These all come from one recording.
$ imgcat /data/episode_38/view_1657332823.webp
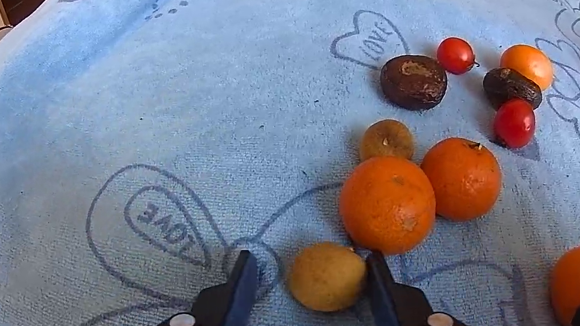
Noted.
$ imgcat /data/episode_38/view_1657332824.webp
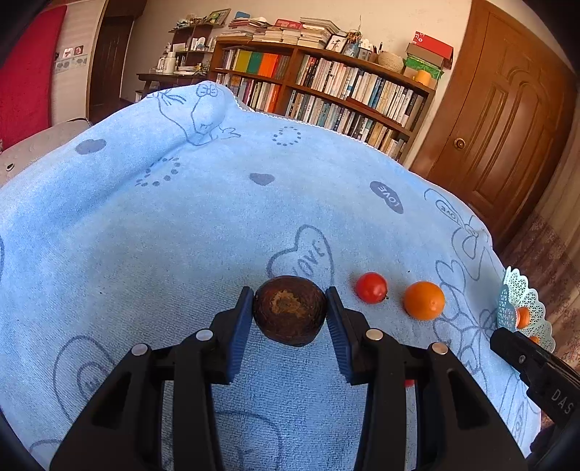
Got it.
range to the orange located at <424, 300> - 163 mm
